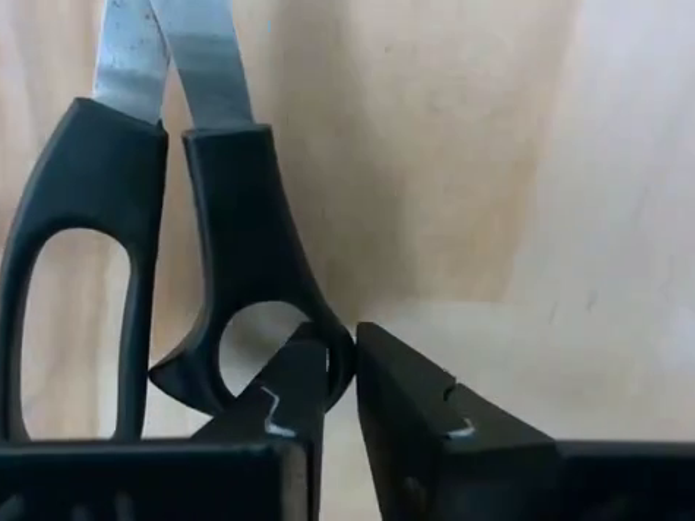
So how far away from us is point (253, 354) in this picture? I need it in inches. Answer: 4.5
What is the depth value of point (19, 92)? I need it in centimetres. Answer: 9.0
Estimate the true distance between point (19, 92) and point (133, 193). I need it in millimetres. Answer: 34
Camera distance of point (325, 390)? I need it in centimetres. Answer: 7.4
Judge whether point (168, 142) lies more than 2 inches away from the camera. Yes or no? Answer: Yes
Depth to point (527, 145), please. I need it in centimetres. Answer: 10.8
